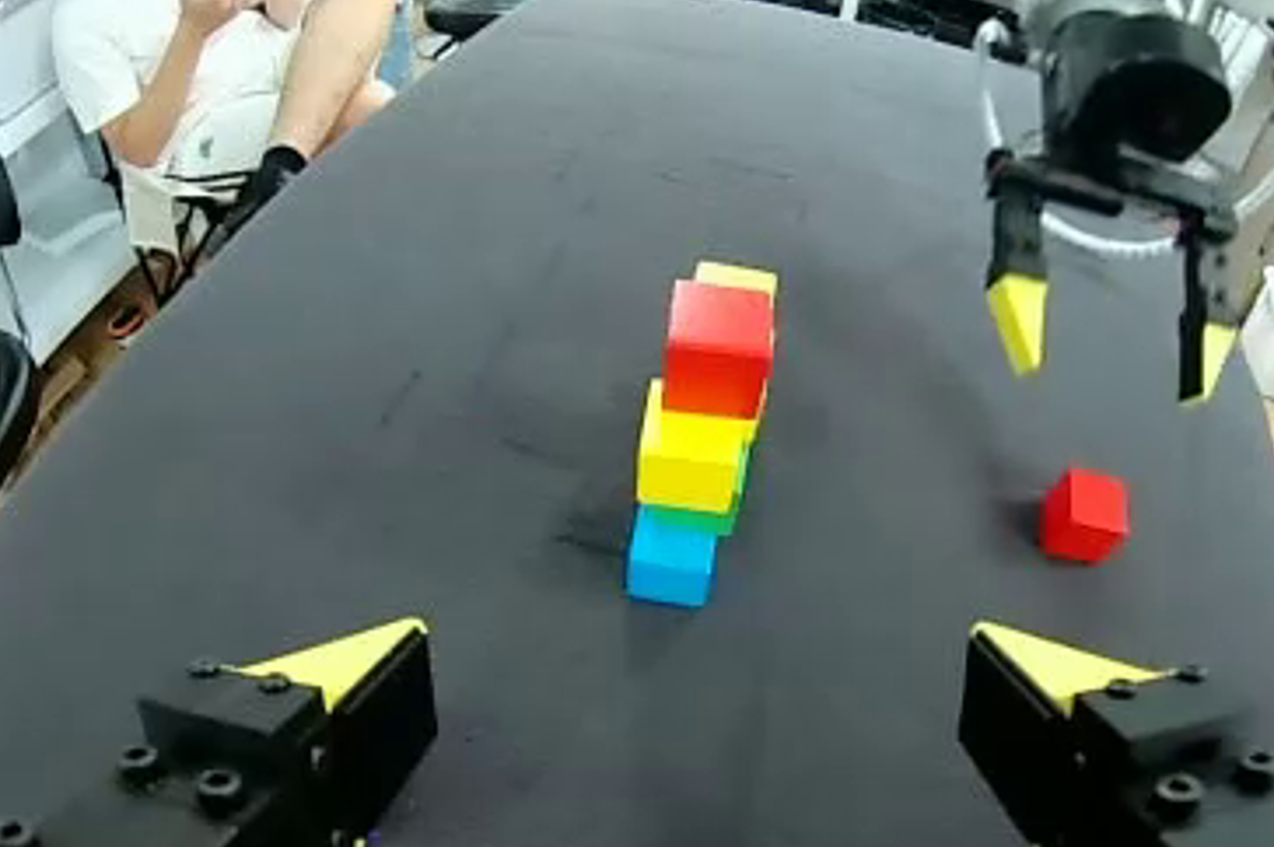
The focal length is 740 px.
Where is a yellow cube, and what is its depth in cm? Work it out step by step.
Position in the image: (687, 453)
Opposite edges: (643, 439), (741, 463)
Size in the image = √((741 - 643)² + (463 - 439)²) = 101 px
Real size ≈ 3.1 cm
Distance = focal length × real size / size in the image = 740 × 3.1 / 101 = 22.7 cm
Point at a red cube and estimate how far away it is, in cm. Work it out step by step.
Position in the image: (719, 323)
Opposite edges: (712, 411), (726, 290)
Size in the image = √((726 - 712)² + (411 - 290)²) = 122 px
Real size ≈ 3.7 cm
Distance = focal length × real size / size in the image = 740 × 3.7 / 122 = 22.4 cm
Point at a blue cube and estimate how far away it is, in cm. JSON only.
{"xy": [673, 558], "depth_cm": 26.0}
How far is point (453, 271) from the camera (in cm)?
40.2
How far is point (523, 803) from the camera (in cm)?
21.9
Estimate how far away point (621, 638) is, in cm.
26.8
